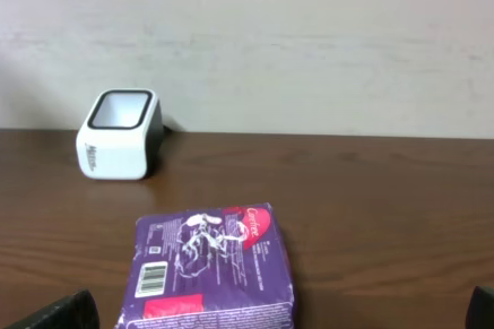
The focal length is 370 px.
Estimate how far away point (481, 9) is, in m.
0.495
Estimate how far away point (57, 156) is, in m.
0.532
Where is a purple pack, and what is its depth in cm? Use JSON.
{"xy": [208, 304], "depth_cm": 22.5}
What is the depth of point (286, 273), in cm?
24.9
